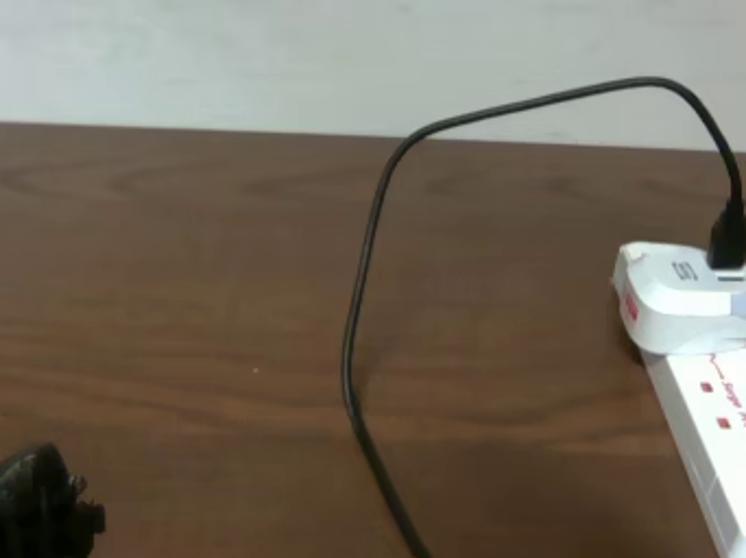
Checking alignment with the white adapter at x=699, y=312: does the arm go left or right? -> Right
What forward distance along the approach axis separates the fingertips from the white adapter at x=699, y=312 in centimetres? -> Approx. 21.3 cm
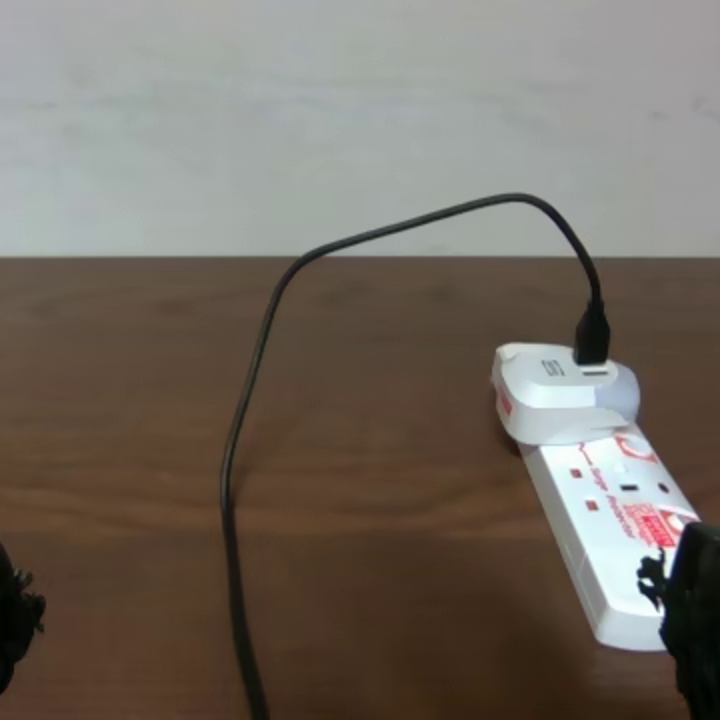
Checking alignment with the white adapter at x=617, y=507: does the arm go left or right? -> Right
What forward distance along the approach axis separates the fingertips from the white adapter at x=617, y=507 in centimetres? -> Approx. 17.3 cm
